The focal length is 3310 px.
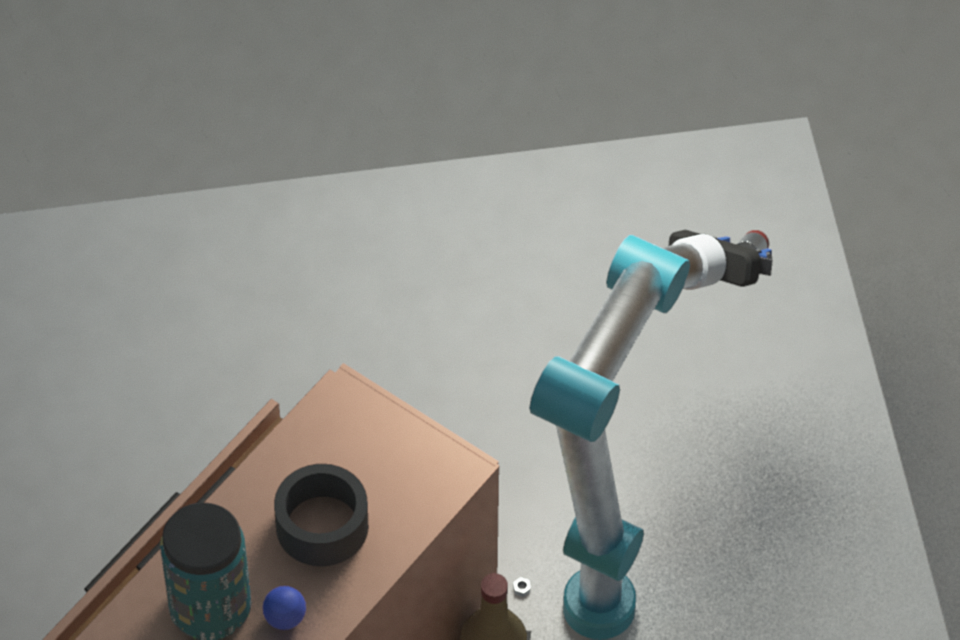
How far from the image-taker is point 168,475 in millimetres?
4133

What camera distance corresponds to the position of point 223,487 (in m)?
3.620

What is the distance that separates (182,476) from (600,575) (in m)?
0.570

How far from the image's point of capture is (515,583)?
13.234ft

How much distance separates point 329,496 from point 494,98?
2.098 metres

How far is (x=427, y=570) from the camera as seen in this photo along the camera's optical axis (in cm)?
360.8

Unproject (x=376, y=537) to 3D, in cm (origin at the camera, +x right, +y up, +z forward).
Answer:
(-11.2, -23.5, 357.4)

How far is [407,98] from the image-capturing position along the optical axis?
5612mm

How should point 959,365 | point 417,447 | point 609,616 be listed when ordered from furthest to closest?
point 959,365
point 609,616
point 417,447

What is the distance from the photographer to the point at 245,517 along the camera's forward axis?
11.771 ft

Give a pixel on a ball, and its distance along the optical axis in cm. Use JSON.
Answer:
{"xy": [284, 607], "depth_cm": 347.4}

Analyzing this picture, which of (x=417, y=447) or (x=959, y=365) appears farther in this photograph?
(x=959, y=365)

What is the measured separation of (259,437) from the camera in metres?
3.858

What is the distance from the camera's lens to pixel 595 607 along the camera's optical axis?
3972 mm

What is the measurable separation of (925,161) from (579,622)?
1795mm

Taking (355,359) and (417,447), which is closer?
(417,447)

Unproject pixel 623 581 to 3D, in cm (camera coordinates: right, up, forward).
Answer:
(17.4, -31.6, 400.7)

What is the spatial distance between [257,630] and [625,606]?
632mm

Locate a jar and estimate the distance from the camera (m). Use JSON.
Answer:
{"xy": [205, 571], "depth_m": 3.385}
